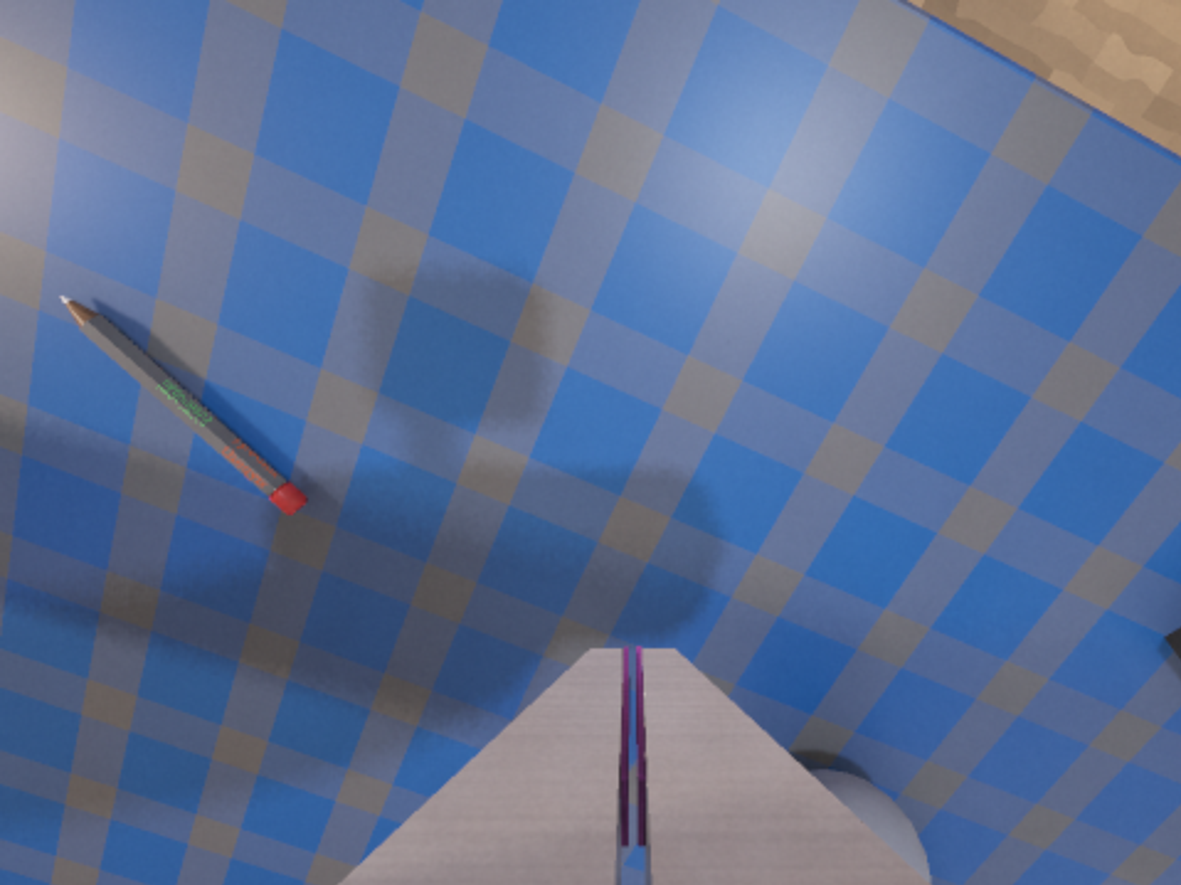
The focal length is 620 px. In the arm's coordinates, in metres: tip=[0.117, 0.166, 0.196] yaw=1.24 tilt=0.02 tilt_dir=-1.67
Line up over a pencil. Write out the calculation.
Pencil: at (186, 407)
Spot straight below the gripper: (639, 438)
Gap right in the picture ≈ -0.152 m
Gap up in the picture ≈ 0.012 m
Picture right, in the arm's axes = (cos(yaw), sin(yaw)) = (cos(1.24), sin(1.24)) = (0.325, 0.946)
Picture up, in the arm's axes = (-sin(yaw), cos(yaw)) = (-0.946, 0.325)
Move = gap right · picture right + gap up · picture up = -0.152 · (0.325, 0.946) + 0.012 · (-0.946, 0.325) = (-0.061, -0.140) m
New position = tip + move = (0.117, 0.166) + (-0.061, -0.140) = (0.056, 0.026) m
Distance to move = √((-0.061)² + (-0.140)²) = 0.153 m
Lined up before the move (within 0.02 m)? 0.153 ≥ 0.02, so no
